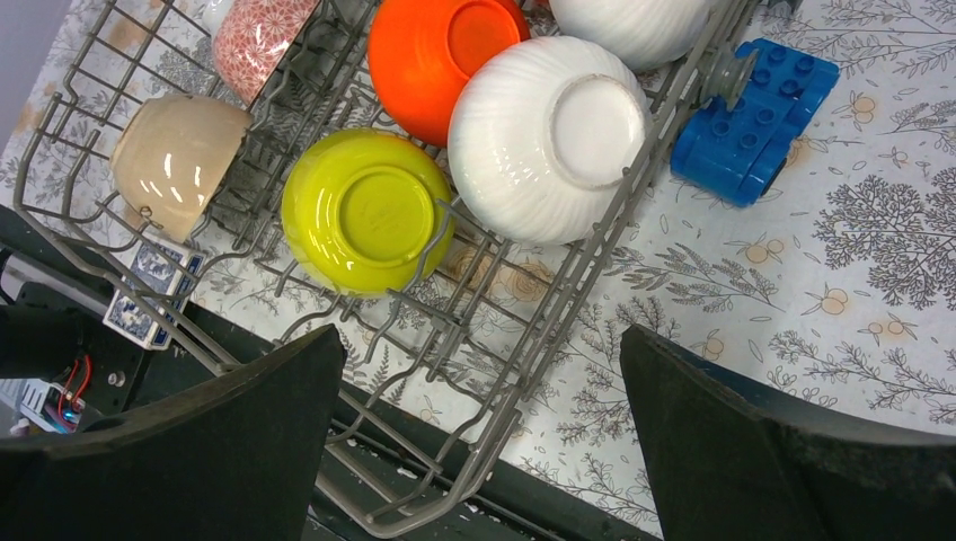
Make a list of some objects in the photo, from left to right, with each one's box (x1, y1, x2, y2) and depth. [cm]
- metal dish rack: [14, 0, 759, 538]; 41.0 cm
- beige bowl: [110, 95, 251, 242]; 33.1 cm
- red patterned bowl: [213, 0, 320, 105]; 33.4 cm
- yellow-green bowl: [281, 128, 453, 298]; 27.6 cm
- orange bowl: [368, 0, 530, 147]; 27.8 cm
- white bowl: [448, 36, 650, 245]; 23.2 cm
- blue toy block: [671, 39, 839, 206]; 26.7 cm

